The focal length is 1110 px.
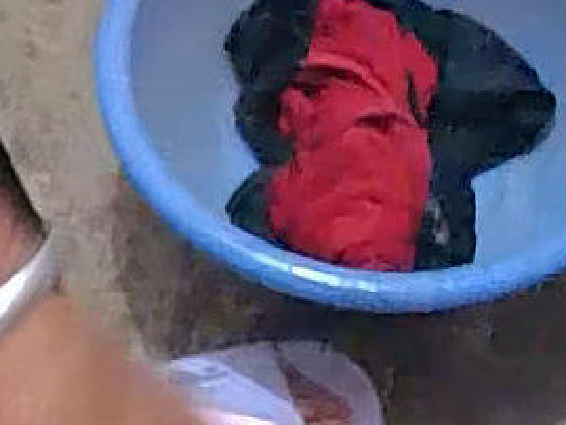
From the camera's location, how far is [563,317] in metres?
0.737

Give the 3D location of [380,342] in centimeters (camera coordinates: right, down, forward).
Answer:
(6.7, 8.9, 76.2)

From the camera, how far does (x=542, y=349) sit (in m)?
0.742

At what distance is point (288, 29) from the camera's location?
2.724 feet

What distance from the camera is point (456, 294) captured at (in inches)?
24.17

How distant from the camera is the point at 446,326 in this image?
75.2cm

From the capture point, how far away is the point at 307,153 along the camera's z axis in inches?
28.31

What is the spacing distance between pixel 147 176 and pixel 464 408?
27.2 centimetres

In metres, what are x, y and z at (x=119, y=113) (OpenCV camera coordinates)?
(-0.098, -0.060, 0.671)

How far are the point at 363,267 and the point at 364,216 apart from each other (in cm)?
5.6

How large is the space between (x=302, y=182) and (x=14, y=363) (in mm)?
438

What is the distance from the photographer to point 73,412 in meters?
0.283

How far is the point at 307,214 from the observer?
0.693 metres

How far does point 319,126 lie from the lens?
2.393 feet

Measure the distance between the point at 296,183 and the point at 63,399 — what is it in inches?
17.13

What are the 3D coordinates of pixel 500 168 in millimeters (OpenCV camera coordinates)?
(158, -32, 796)
